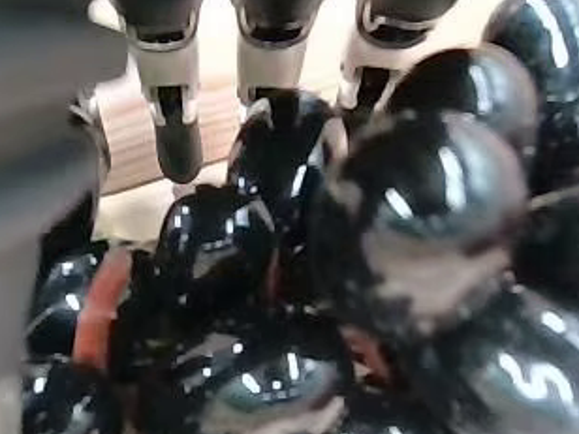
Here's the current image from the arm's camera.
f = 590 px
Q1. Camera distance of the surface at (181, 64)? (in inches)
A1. It's roughly 5.1in from the lens.

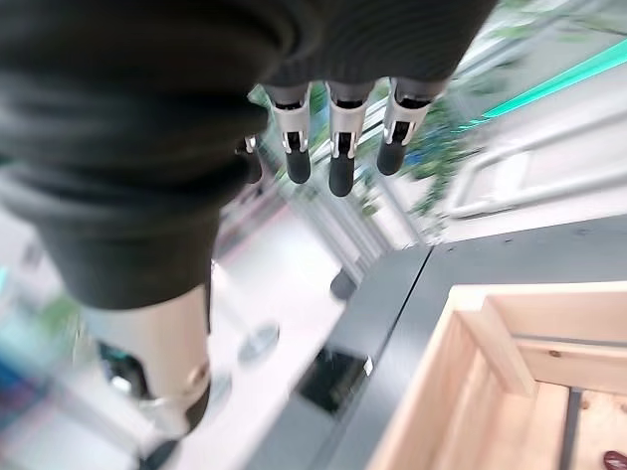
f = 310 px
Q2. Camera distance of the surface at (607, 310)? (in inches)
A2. It's roughly 10.0in from the lens.

